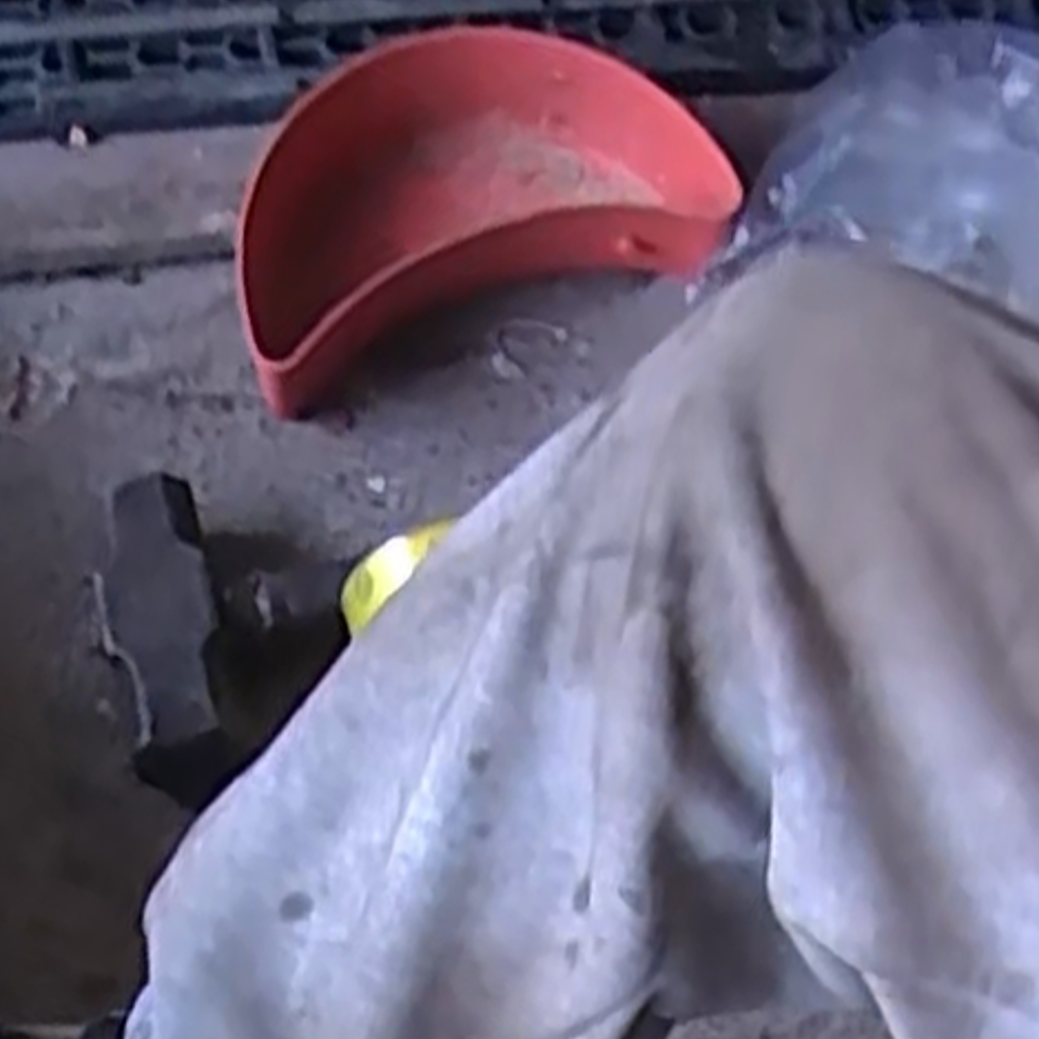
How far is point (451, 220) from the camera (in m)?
0.795
